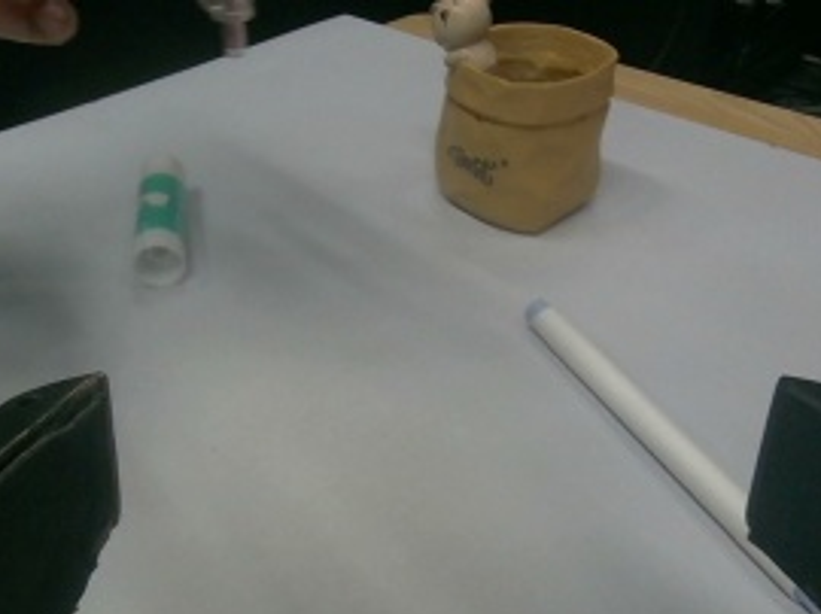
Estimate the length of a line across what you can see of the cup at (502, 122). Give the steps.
Actual span ≈ 7.6 cm
Endpoints: (441, 112), (600, 139)
Span in the image = √((600 - 441)² + (139 - 112)²) = 161 px
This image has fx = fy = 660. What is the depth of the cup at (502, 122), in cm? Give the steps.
Distance = focal length · actual span / span in the image = 660 · 7.6 / 161 = 31.2 cm
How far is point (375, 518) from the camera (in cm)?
22.2
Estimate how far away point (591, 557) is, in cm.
20.4
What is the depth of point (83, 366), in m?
0.29
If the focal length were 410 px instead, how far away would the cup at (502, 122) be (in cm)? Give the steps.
Distance = focal length · actual span / span in the image = 410 · 7.6 / 161 = 19.4 cm
